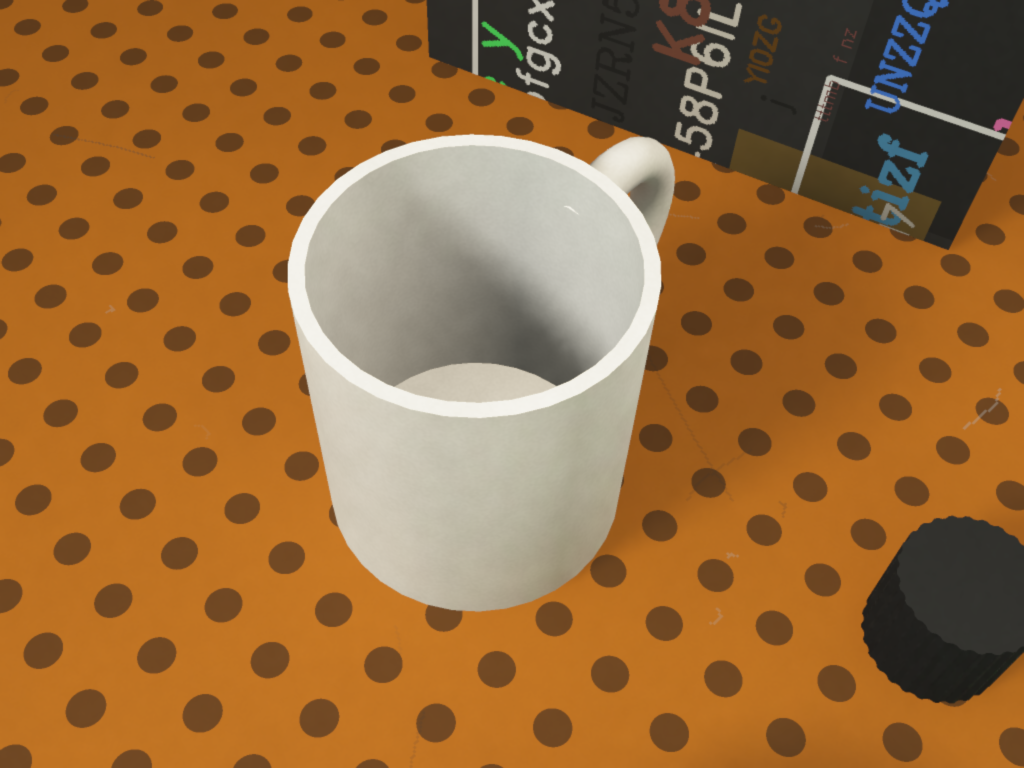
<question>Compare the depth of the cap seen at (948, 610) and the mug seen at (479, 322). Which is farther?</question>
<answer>mug</answer>
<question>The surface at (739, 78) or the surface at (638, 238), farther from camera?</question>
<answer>surface at (739, 78)</answer>
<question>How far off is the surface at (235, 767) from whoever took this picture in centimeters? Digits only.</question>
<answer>23</answer>
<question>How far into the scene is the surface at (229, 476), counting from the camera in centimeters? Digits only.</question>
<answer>27</answer>
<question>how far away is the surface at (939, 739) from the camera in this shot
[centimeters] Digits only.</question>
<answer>24</answer>
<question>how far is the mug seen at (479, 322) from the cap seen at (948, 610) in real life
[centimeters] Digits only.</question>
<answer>12</answer>
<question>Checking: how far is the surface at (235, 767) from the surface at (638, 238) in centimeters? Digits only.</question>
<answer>13</answer>
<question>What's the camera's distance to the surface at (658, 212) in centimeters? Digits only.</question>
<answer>27</answer>
